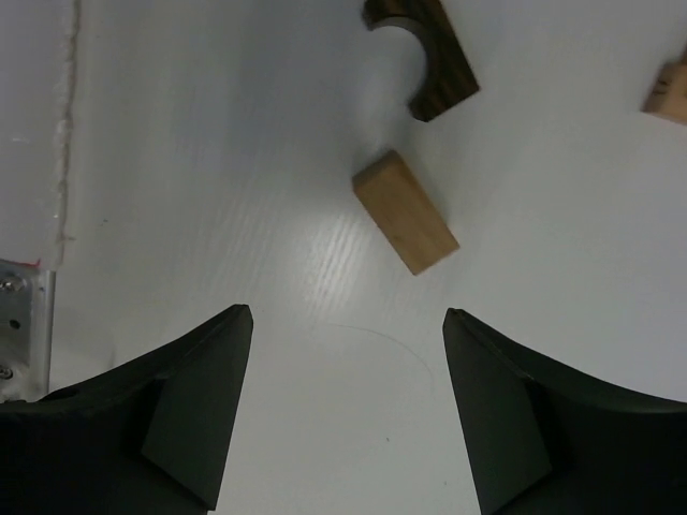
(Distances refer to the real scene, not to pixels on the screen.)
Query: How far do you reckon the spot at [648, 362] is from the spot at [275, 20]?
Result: 319 mm
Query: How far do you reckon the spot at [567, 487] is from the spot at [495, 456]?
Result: 34 mm
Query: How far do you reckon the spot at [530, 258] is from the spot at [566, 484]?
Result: 208 mm
